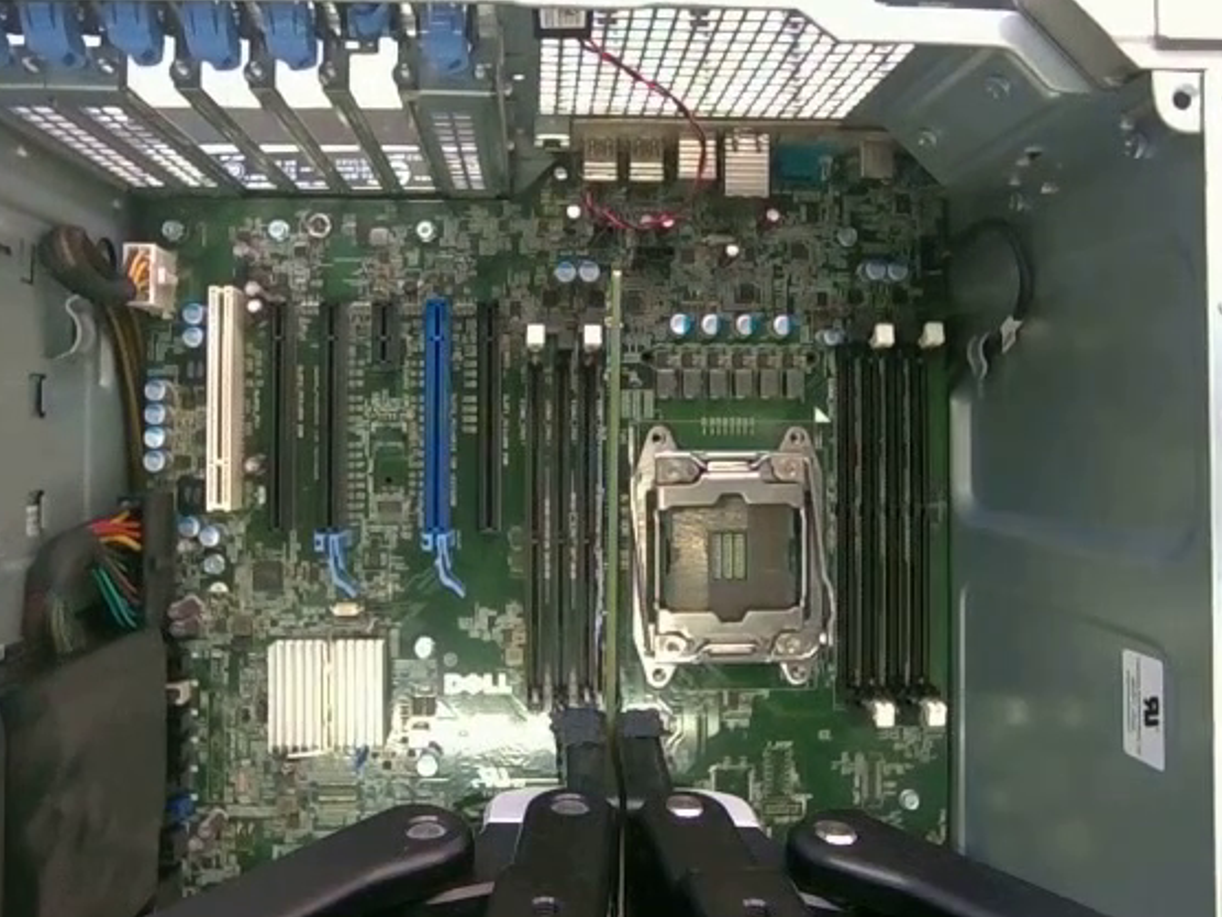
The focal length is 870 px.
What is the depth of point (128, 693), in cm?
28.9
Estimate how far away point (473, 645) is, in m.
0.34
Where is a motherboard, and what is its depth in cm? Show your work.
Position in the image: (510, 460)
Edge pixels: (181, 537), (947, 485)
Apparent span = sqrt((947 - 181)^2 + (537 - 485)^2) = 768 px
True span ≈ 30.6 cm
Depth = focal length * true span / apparent span = 870 * 30.6 / 768 = 34.7 cm
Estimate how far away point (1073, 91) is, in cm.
22.1
